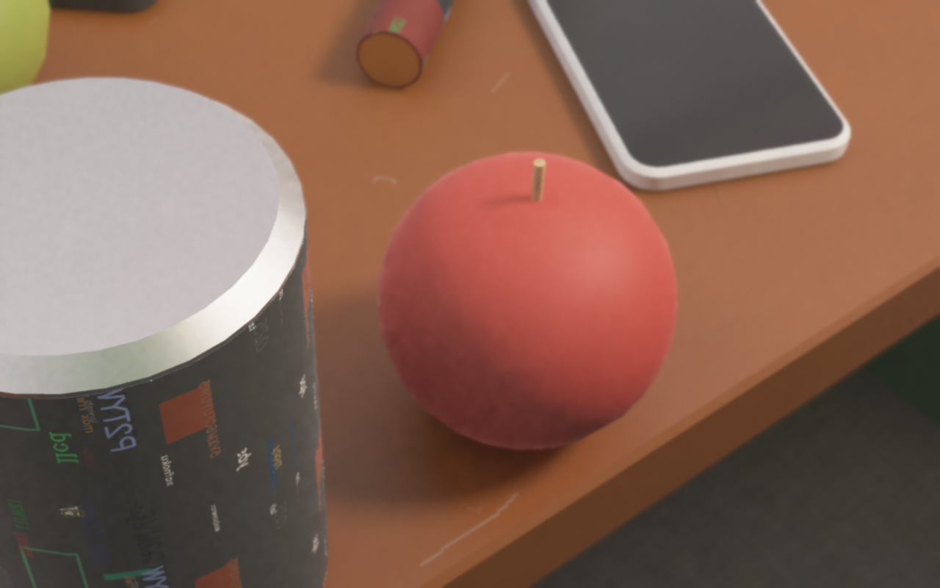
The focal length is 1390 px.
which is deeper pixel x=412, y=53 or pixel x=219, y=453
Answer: Pixel x=412, y=53.
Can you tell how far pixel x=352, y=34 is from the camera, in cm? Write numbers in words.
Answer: Forty-four centimetres.
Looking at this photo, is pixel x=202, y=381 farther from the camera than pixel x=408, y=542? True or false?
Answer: False.
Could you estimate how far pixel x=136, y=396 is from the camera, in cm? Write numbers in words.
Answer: Twenty-one centimetres.
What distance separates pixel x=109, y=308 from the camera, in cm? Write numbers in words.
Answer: Twenty-one centimetres.
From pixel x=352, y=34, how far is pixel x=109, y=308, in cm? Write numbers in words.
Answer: Twenty-five centimetres.
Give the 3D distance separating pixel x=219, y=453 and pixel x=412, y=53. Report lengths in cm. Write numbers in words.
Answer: Twenty-one centimetres.
